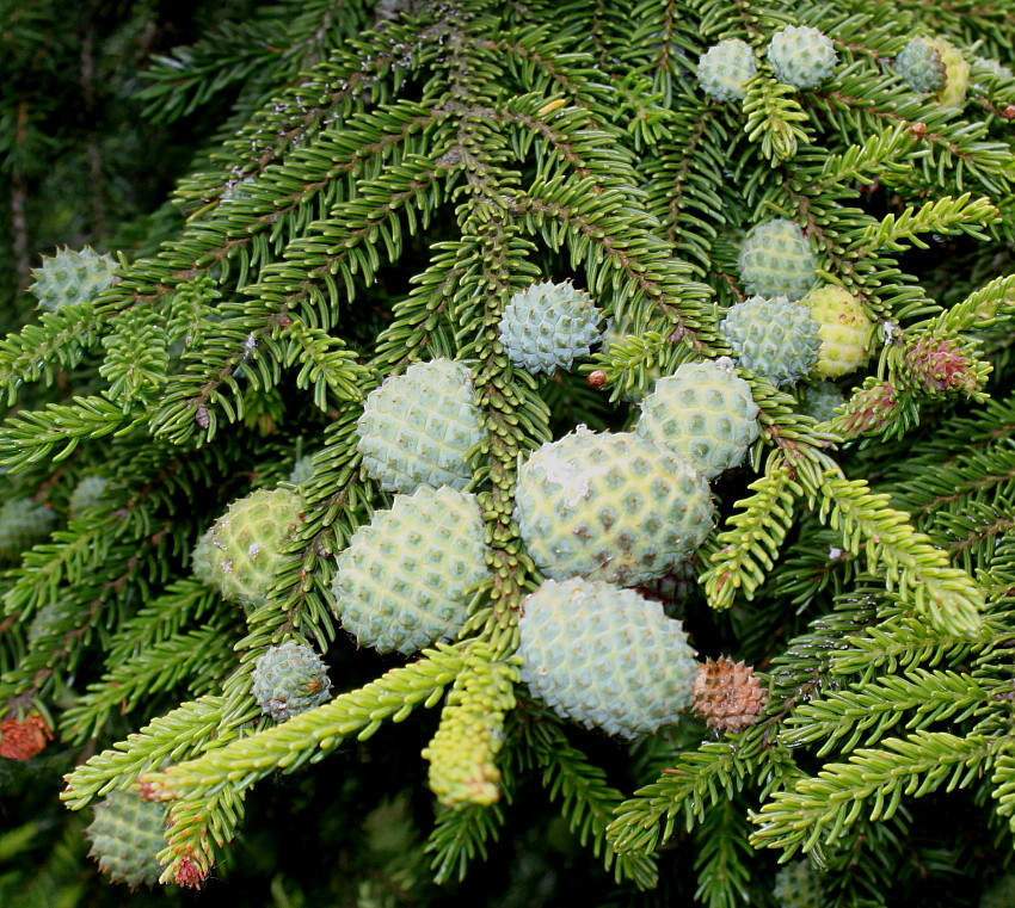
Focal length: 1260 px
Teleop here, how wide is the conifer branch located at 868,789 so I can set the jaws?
1.2 centimetres.
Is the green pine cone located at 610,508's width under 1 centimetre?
No.
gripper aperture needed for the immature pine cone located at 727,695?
1.2 centimetres.
